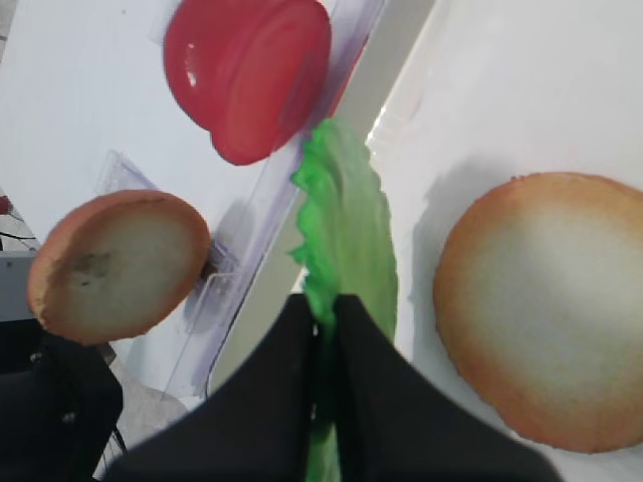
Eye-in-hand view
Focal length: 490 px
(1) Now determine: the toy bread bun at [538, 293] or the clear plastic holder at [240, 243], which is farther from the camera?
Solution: The clear plastic holder.
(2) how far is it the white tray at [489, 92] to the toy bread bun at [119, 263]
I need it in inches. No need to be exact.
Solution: 8 inches.
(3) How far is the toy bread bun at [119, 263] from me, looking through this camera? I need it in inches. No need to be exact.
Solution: 10 inches.
